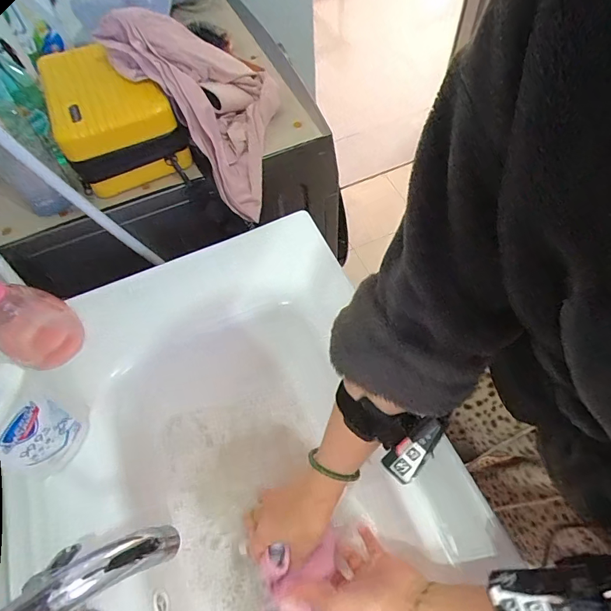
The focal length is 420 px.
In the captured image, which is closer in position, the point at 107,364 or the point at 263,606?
the point at 263,606

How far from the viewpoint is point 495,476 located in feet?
1.95

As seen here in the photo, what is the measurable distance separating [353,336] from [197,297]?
11.74 inches

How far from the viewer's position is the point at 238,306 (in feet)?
1.89

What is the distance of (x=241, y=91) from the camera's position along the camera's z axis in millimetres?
656

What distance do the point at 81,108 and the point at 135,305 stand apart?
0.865ft

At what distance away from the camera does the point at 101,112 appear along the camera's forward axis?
529 millimetres

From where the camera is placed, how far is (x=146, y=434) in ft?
1.86

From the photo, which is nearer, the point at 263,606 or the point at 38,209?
the point at 263,606

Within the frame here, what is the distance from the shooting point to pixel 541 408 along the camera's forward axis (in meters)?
0.38

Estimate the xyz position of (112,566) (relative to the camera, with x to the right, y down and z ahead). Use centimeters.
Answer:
(-11.3, 15.2, 24.3)

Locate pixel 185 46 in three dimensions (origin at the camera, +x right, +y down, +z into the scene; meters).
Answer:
(-0.173, -0.372, 0.599)

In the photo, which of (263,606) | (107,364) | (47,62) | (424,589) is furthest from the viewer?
(47,62)

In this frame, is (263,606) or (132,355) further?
(132,355)

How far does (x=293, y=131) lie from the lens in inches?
25.73

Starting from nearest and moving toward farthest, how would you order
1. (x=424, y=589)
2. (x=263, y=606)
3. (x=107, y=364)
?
1. (x=424, y=589)
2. (x=263, y=606)
3. (x=107, y=364)

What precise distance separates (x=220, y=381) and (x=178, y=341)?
0.268 ft

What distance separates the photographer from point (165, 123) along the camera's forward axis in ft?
1.82

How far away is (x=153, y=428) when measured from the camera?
22.40 inches

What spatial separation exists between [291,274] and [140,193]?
26.0cm

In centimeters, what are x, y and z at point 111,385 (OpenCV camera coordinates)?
(-25.4, 10.5, 54.4)

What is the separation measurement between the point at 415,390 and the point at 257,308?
11.57 inches

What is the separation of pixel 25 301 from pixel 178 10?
70.0cm
